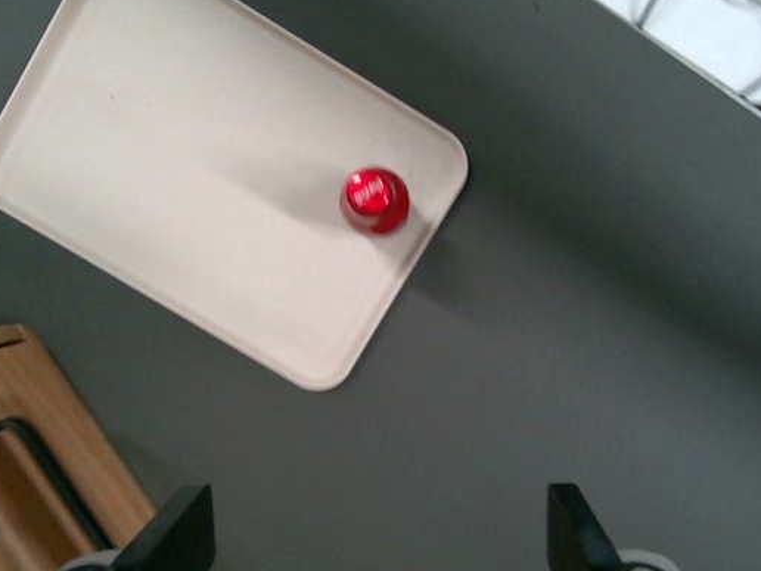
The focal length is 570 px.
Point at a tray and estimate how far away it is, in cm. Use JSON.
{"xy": [183, 139], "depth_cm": 50.6}
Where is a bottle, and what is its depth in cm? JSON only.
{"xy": [375, 201], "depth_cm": 37.7}
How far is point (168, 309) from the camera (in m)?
0.52
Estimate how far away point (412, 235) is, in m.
0.52
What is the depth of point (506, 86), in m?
0.51
